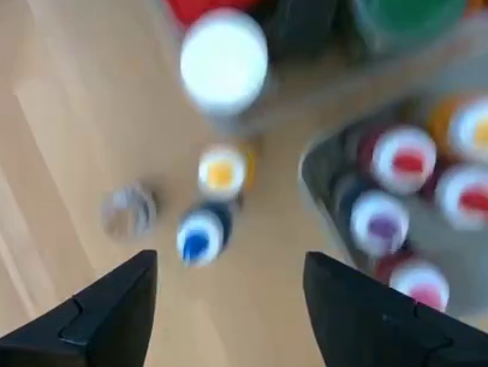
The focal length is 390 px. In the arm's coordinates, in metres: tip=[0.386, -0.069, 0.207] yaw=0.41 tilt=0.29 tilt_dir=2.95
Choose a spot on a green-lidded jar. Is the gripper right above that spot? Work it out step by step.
Green-lidded jar: at (408, 10)
Spot straight below the gripper: (269, 175)
Error right in the image ≈ 0.065 m
Error up in the image ≈ 0.090 m
Image right, in the arm's axes = (cos(yaw), sin(yaw)) = (cos(0.41), sin(0.41)) = (0.917, 0.399)
Image up, in the arm's axes = (-sin(yaw), cos(yaw)) = (-0.399, 0.917)
Move = error right · image right + error up · image up = 0.065 · (0.917, 0.399) + 0.090 · (-0.399, 0.917) = (0.024, 0.108) m
Goal = tip + move = (0.386, -0.069) + (0.024, 0.108) = (0.410, 0.039) m
Distance to move = √(0.024² + 0.108²) = 0.111 m
Lined up (within 0.02 m)? 0.111 ≥ 0.02, so no
